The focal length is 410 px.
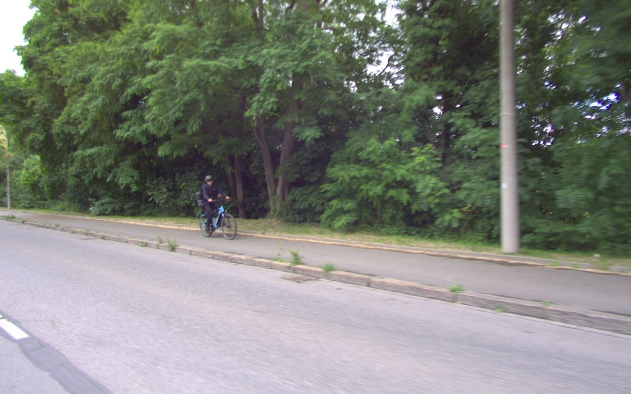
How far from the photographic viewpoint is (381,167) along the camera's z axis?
10.8 metres

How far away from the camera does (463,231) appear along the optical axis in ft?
34.1

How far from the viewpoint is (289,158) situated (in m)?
14.1

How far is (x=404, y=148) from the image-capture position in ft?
39.4

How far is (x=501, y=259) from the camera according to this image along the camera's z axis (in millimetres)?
7621

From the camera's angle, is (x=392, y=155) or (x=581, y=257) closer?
(x=581, y=257)

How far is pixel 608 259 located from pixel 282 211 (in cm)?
924

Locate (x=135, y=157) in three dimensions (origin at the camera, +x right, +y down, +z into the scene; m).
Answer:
(-9.48, -2.04, 21.53)

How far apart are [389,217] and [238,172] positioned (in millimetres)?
8379

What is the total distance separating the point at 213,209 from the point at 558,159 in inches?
342

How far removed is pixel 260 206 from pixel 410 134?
10984mm

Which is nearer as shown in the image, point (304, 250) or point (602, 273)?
point (602, 273)

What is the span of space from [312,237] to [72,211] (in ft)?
82.0

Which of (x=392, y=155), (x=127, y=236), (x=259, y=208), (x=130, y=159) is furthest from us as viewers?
(x=130, y=159)

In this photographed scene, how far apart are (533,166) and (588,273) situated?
2.55 m

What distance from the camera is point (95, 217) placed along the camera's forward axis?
2295 centimetres

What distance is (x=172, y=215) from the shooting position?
2057 cm

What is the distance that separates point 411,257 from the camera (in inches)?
327

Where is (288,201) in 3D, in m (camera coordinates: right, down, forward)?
(-0.85, 0.14, 13.22)

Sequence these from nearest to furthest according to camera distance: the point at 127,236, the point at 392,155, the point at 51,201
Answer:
the point at 392,155 < the point at 127,236 < the point at 51,201

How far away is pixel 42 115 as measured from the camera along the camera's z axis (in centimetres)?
2361

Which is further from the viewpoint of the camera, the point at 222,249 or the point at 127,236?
the point at 127,236

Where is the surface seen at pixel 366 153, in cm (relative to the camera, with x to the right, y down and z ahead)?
(130, -109, 1051)
